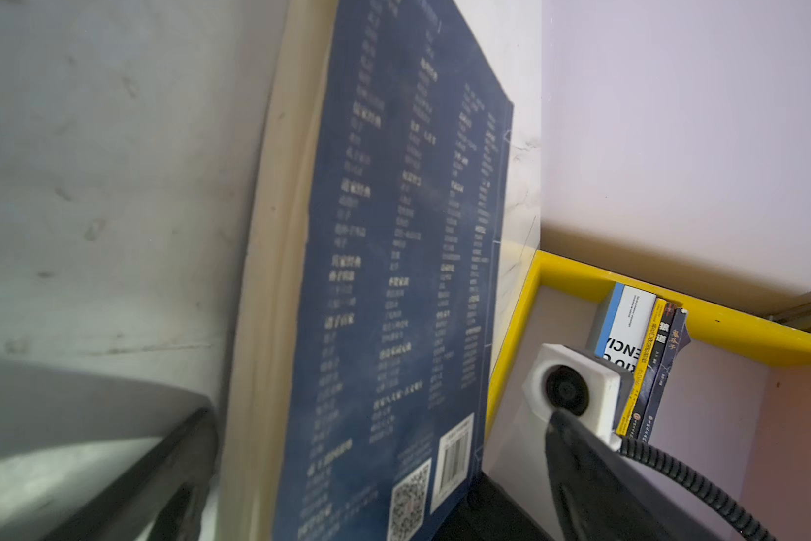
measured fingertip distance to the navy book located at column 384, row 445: 0.03 m.
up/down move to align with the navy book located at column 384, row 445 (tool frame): Down 0.03 m.
